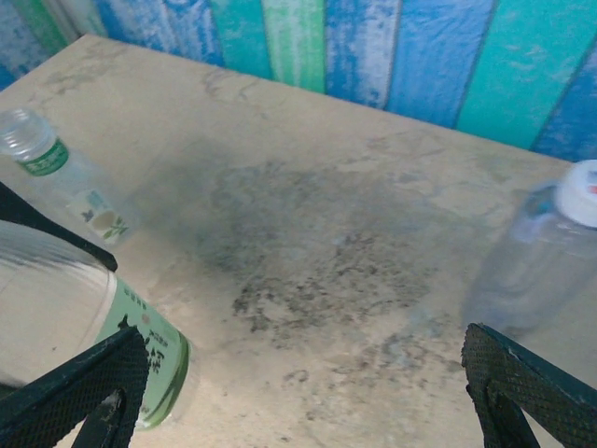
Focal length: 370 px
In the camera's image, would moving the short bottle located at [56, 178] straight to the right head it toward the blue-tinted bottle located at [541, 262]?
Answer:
yes
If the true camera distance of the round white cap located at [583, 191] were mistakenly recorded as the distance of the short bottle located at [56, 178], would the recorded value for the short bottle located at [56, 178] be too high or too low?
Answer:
too low
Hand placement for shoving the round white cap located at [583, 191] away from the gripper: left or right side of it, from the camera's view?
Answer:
left
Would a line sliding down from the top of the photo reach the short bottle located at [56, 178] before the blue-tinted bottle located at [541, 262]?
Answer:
yes
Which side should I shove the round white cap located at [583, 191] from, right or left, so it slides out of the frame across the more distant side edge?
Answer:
right
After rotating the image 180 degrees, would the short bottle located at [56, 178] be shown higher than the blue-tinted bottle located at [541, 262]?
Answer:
no
